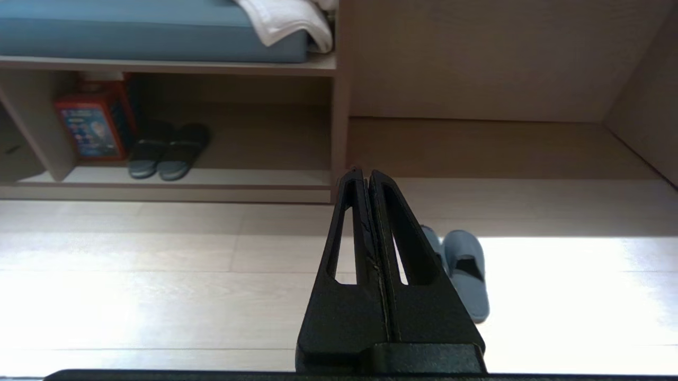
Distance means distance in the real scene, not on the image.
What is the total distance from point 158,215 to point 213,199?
159mm

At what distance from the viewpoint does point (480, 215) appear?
1.043 metres

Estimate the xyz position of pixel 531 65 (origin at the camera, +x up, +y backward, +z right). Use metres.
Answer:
(0.479, -1.299, 0.726)

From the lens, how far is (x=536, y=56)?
1.274 meters

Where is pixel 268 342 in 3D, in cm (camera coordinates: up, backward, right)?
(-32.7, -73.6, -15.6)

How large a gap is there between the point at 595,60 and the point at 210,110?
1.469 meters

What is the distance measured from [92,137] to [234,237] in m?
0.526

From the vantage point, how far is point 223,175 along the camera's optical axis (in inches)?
40.33

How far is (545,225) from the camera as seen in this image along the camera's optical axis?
1.018 m

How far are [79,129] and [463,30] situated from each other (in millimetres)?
1280

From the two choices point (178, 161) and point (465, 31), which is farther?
point (465, 31)

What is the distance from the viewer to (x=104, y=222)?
3.155ft

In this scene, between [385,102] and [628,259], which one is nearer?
[628,259]

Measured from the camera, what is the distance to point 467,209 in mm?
1057

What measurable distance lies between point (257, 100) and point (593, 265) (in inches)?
48.60

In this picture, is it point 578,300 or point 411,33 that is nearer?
point 578,300

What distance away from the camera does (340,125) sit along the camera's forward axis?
0.869 metres

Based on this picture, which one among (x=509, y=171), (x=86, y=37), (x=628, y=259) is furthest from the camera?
(x=509, y=171)

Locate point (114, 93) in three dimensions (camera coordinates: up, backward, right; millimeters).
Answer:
(289, -1002, -671)

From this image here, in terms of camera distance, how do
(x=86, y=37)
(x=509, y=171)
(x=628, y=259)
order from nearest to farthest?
(x=86, y=37) → (x=628, y=259) → (x=509, y=171)

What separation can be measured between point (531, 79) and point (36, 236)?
172.1cm

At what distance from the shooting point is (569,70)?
4.302 ft

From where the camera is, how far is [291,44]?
764 mm
